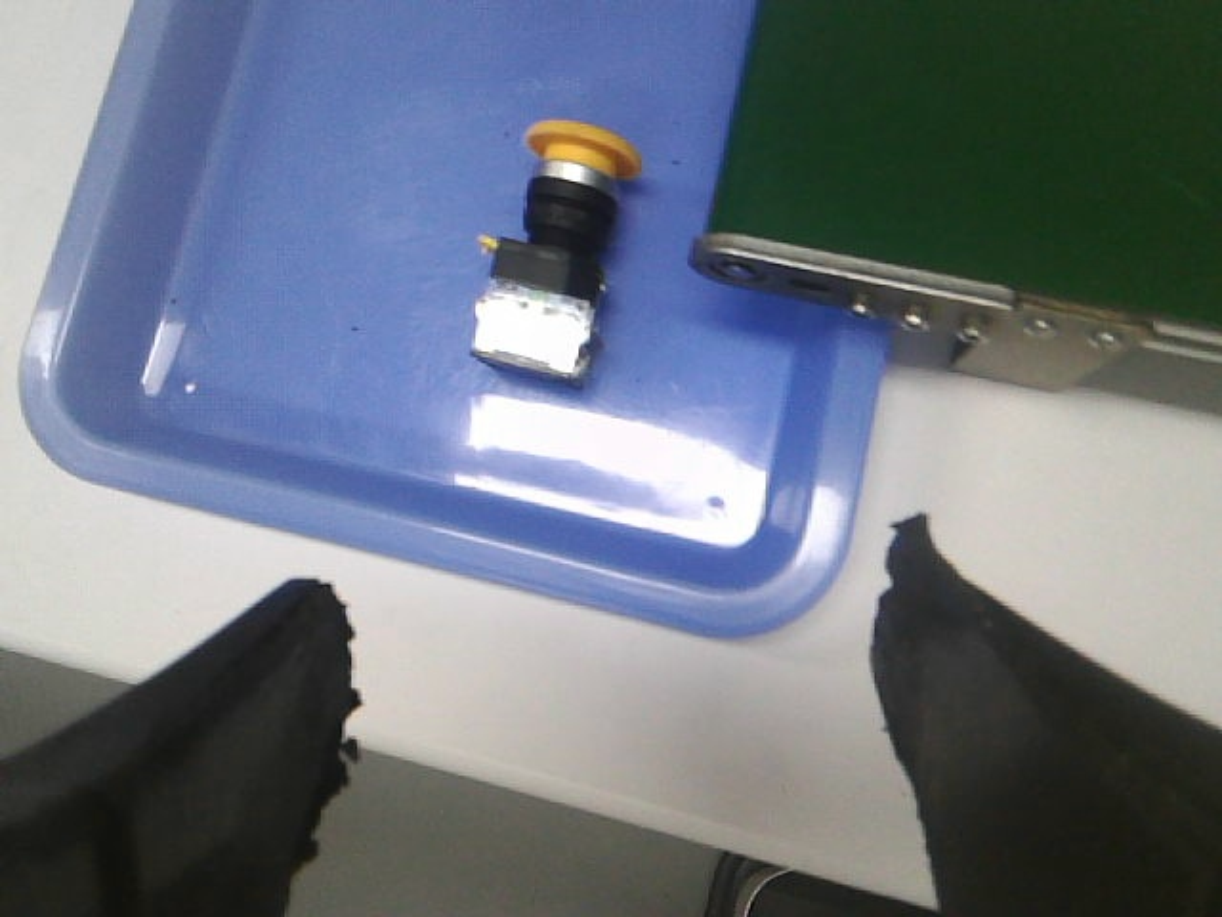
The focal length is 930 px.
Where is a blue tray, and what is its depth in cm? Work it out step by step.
Location: (249, 342)
Edges: (87, 159), (883, 357)
Size in pixels = √((883 - 87)² + (357 - 159)²) = 820 px
Physical size ≈ 26.6 cm
Depth = focal length · physical size / size in pixels = 930 · 26.6 / 820 = 30.2 cm
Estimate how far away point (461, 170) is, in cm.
33.1
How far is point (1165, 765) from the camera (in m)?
0.069
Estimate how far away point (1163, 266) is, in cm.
23.2
